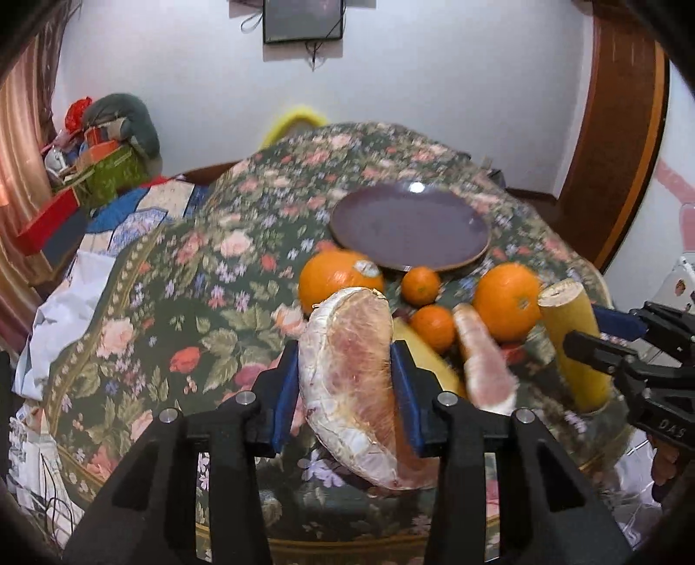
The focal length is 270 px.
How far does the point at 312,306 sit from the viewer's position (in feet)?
0.627

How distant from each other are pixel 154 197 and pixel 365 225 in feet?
2.779

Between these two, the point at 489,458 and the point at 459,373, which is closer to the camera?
the point at 489,458

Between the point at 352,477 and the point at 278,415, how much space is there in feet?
0.281

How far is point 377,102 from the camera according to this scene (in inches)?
49.41

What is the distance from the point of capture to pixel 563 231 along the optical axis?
1.509 meters

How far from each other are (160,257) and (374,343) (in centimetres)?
33.1

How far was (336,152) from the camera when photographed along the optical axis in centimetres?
56.4

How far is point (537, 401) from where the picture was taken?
14.6 centimetres

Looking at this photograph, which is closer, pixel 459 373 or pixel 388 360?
pixel 388 360

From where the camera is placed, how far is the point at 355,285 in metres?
0.186

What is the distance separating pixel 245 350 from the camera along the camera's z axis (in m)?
0.177

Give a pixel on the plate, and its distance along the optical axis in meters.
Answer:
(411, 230), 0.312 meters

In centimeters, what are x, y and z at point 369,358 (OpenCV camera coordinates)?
(0.9, 3.4, 11.2)

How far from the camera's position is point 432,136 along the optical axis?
1.433 m

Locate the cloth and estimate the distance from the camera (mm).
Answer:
[173, 268], 271 mm

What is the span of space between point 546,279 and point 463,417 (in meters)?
0.277

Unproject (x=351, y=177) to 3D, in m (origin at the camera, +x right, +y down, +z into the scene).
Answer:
(0.007, -0.200, 0.495)

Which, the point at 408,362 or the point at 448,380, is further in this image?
the point at 448,380
